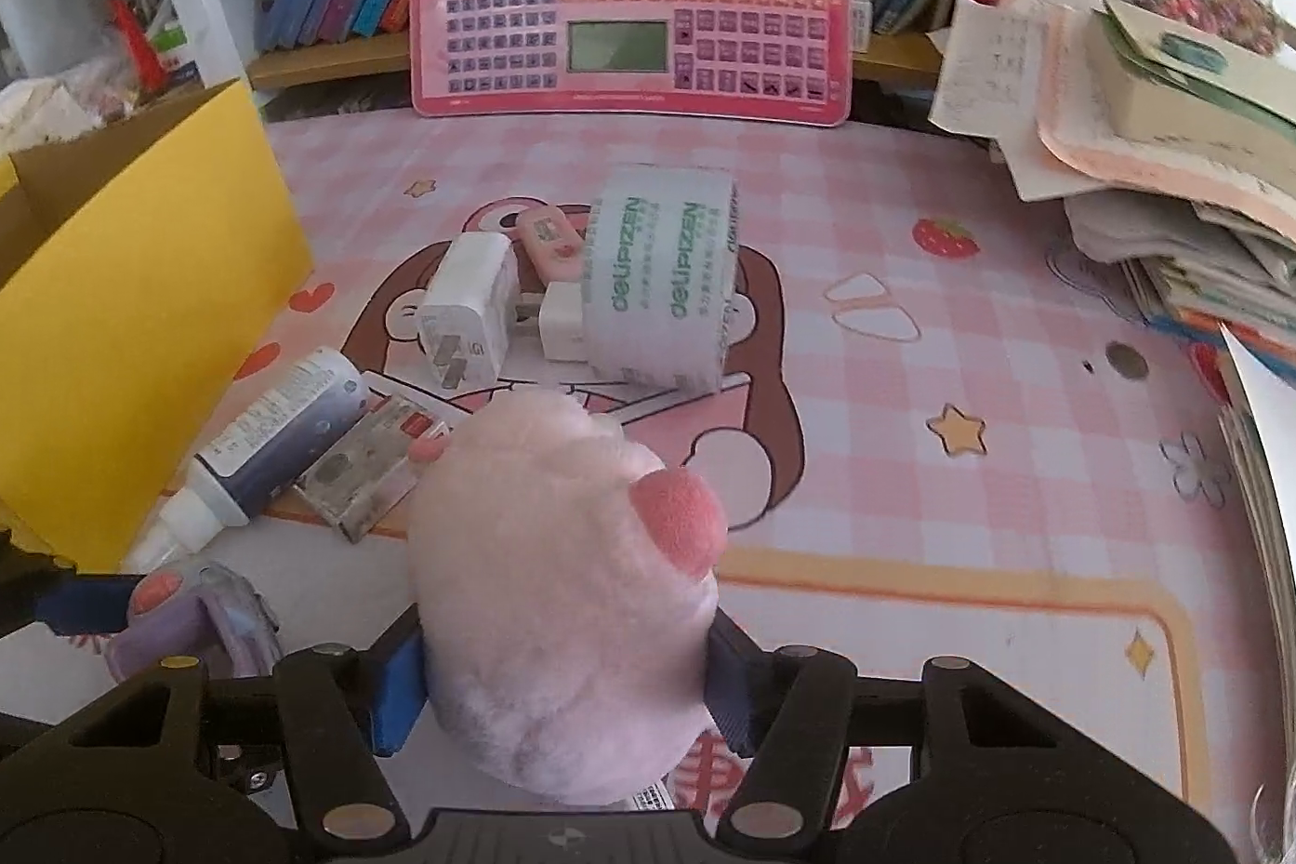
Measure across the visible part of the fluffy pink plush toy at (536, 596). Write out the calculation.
True size ≈ 5.4 cm
Edges: (416, 593), (717, 601)
Size in the image = √((717 − 416)² + (601 − 593)²) = 301 px
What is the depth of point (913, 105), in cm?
40.3
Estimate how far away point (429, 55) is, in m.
0.453
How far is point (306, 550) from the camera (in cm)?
24.3
